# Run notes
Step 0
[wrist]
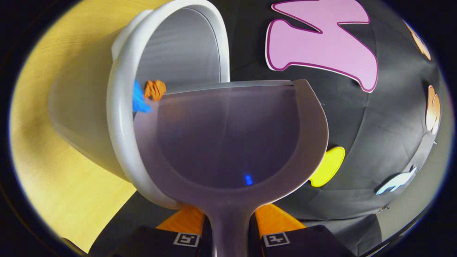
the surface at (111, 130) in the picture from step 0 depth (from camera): 5.0 centimeters.
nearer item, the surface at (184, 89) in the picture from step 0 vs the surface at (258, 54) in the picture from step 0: The surface at (184, 89) in the picture from step 0.
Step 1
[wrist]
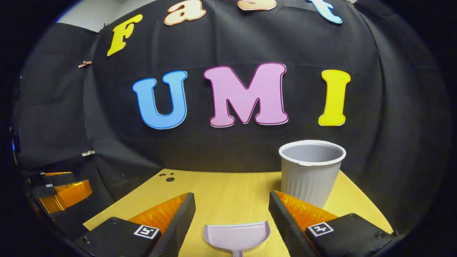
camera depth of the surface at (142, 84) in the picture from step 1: 58.2 centimeters.
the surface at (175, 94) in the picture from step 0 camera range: 17.6 centimeters.
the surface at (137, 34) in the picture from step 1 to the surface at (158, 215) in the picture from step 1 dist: 84.6 centimeters.
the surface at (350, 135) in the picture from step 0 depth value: 27.0 centimeters.
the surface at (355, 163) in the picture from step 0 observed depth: 29.6 centimeters.
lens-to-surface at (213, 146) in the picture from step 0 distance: 15.1 centimeters.
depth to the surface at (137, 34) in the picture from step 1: 49.4 centimeters.
